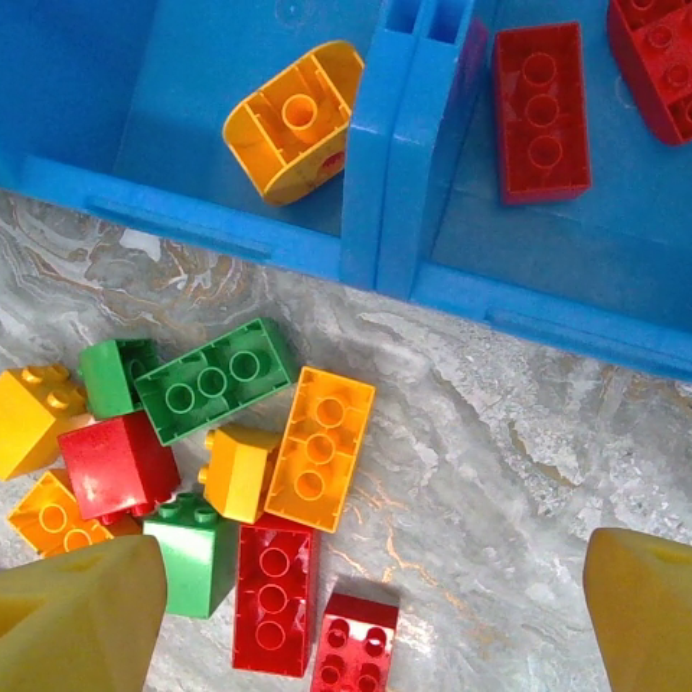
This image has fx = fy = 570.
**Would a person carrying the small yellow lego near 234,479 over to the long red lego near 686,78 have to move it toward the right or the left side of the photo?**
right

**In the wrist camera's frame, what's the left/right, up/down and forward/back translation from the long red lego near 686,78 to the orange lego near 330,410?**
13.7 cm to the left, 12.9 cm down, 2.4 cm forward

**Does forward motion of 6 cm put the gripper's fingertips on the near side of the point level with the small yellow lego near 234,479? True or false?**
true

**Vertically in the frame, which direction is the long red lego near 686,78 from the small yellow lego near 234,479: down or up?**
up

